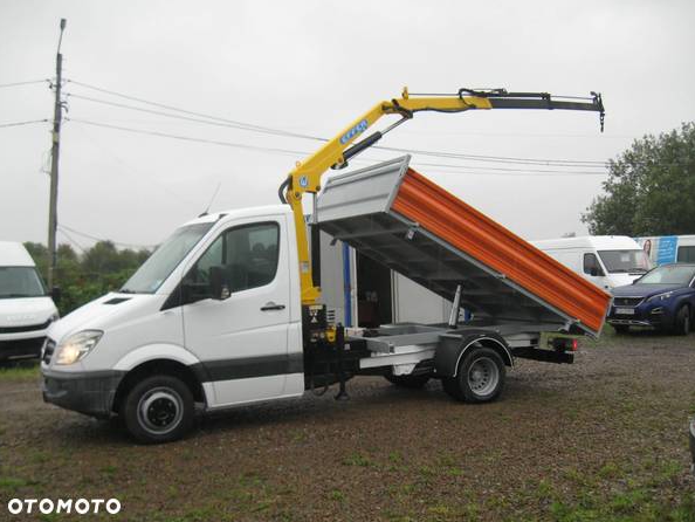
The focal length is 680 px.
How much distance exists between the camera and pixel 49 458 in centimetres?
646

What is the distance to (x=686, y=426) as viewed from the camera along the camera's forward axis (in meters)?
6.96

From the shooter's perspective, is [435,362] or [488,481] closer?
[488,481]

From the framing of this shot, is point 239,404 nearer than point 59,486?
No

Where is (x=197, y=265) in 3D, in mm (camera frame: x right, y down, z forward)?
(-1564, 42, 7066)

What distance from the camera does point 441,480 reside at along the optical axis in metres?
5.47

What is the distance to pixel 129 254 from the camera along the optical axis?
30.5 metres

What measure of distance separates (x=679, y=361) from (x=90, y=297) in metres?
15.2

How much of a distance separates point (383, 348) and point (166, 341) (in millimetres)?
2577

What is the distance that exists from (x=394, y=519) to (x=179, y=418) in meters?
2.95

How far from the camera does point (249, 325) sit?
23.6ft

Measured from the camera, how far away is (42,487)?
18.4ft

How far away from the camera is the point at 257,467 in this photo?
600 centimetres

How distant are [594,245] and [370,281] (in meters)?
7.32

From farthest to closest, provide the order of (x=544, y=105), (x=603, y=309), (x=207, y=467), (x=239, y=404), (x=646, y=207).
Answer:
(x=646, y=207) > (x=544, y=105) > (x=603, y=309) > (x=239, y=404) > (x=207, y=467)

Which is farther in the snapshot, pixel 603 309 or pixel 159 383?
pixel 603 309

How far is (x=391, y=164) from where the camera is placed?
24.6 ft

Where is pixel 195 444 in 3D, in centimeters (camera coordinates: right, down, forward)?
(-152, 184, 682)

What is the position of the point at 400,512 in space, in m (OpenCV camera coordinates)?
(0.38, 1.79, 4.84)

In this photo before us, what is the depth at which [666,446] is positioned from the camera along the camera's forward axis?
629cm

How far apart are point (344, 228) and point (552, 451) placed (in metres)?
3.89

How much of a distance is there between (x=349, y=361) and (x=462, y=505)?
318 cm

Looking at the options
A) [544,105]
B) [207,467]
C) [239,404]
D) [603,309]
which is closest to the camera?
[207,467]
